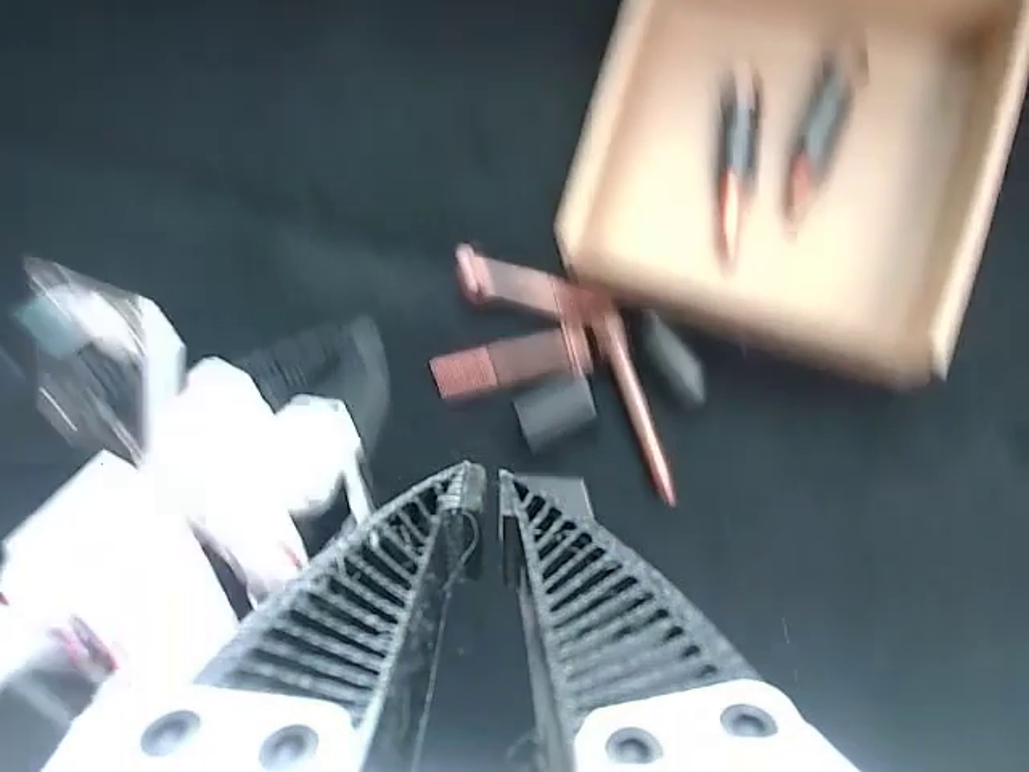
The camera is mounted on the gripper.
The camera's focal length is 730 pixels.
Is the dark grey cylindrical metal sleeve at (558, 409)'s width under 54 millimetres? (yes/no)
yes
How far is the dark grey cylindrical metal sleeve at (558, 409) from where the picture was taken? Report lengths in millimetres.
326
